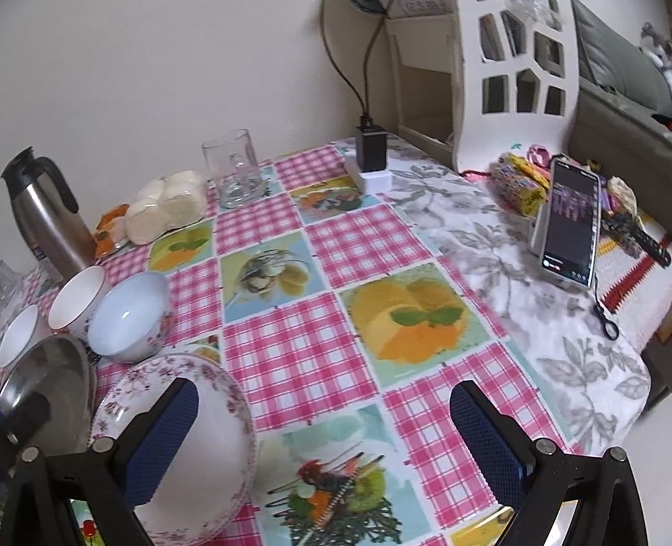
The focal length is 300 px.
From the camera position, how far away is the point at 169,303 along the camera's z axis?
10.46 inches

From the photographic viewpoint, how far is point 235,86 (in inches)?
20.22

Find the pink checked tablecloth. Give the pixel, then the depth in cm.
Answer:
(307,354), 26.5 cm

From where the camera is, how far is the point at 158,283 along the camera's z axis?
0.970 ft

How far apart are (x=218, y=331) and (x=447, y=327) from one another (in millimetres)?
228

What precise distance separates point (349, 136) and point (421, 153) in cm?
20.1

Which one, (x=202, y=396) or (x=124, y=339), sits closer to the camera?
(x=202, y=396)

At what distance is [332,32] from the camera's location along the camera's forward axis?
19.73 inches

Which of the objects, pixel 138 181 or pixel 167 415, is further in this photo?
pixel 138 181

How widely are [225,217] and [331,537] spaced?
17.71 inches

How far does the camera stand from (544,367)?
21.7cm

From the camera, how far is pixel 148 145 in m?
0.510

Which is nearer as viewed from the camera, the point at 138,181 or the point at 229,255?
the point at 229,255

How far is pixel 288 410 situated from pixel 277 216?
0.282 meters

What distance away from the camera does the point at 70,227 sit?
385 millimetres

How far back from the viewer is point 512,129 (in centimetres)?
46.2

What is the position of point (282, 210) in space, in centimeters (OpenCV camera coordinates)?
(-7.8, -9.3, 43.7)

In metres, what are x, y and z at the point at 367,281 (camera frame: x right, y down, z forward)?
(0.033, 0.009, 0.318)
